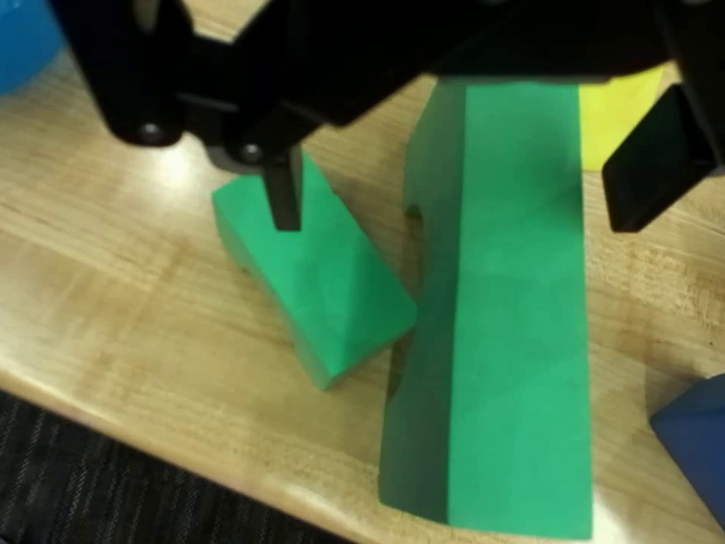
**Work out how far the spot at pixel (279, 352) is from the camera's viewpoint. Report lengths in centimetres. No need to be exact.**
The spot at pixel (279, 352) has a depth from the camera of 24 centimetres.

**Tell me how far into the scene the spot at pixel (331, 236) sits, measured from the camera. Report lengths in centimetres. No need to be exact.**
Relative to the camera, the spot at pixel (331, 236) sits at a depth of 21 centimetres.

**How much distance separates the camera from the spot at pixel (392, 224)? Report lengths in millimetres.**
The distance from the camera to the spot at pixel (392, 224) is 262 millimetres.

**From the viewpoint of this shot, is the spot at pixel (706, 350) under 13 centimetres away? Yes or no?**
no

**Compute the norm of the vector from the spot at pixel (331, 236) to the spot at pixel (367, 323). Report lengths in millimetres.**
As the crow flies, the spot at pixel (331, 236) to the spot at pixel (367, 323) is 36 millimetres.

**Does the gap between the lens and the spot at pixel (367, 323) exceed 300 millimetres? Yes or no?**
no

